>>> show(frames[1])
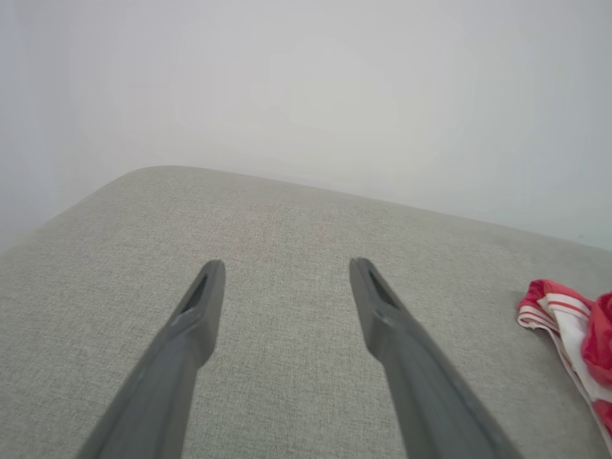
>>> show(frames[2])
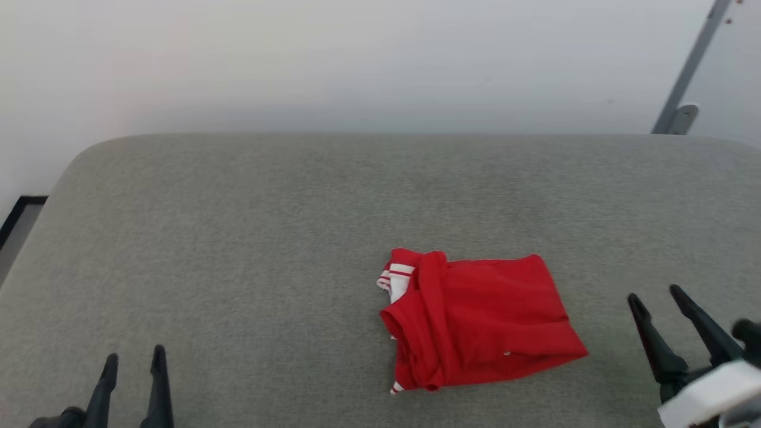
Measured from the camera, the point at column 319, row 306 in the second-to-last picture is 26.6cm away.
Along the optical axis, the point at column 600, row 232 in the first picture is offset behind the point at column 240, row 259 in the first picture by 39.7cm.
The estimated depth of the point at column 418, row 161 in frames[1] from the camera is 62.8cm.
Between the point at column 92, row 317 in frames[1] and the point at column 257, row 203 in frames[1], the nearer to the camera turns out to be the point at column 92, row 317 in frames[1].
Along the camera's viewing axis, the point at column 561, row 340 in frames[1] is 27.2cm out.
